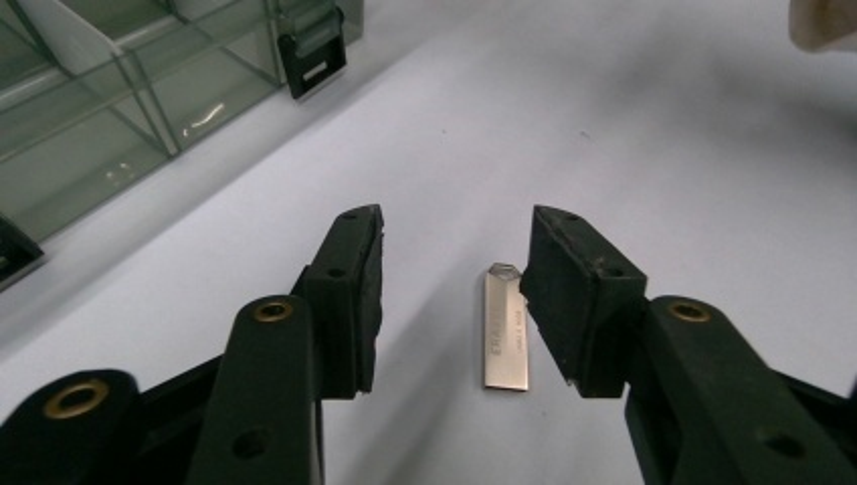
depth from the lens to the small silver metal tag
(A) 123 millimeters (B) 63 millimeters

A

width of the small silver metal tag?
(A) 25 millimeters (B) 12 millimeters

B

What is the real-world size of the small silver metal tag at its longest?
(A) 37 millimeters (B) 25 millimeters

A

